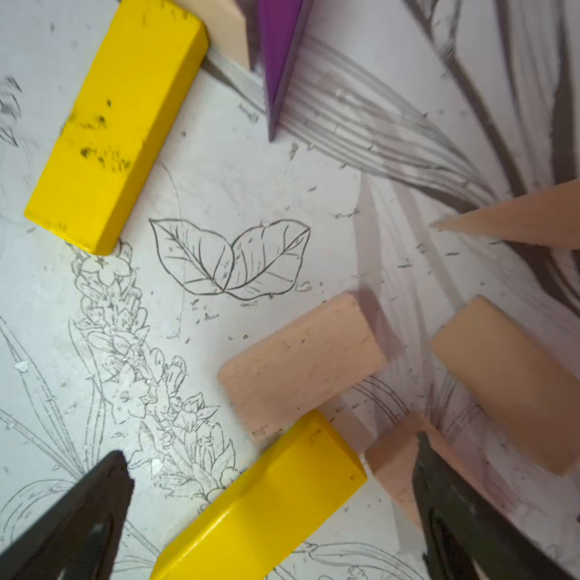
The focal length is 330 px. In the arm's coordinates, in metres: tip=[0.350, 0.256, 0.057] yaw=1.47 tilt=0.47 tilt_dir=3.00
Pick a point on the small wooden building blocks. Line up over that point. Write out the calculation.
Small wooden building blocks: at (300, 361)
Going straight down, the gripper lands at: (270, 426)
Error right in the image ≈ 0.012 m
Error up in the image ≈ 0.023 m
Image right, in the arm's axes = (cos(yaw), sin(yaw)) = (cos(1.47), sin(1.47)) = (0.101, 0.995)
Image up, in the arm's axes = (-sin(yaw), cos(yaw)) = (-0.995, 0.101)
Move = error right × image right + error up × image up = 0.012 × (0.101, 0.995) + 0.023 × (-0.995, 0.101) = (-0.022, 0.014) m
New position = tip + move = (0.350, 0.256) + (-0.022, 0.014) = (0.328, 0.270) m
Distance to move = √((-0.022)² + 0.014²) = 0.026 m
Already lined up (within 0.02 m)? 0.026 ≥ 0.02, so no
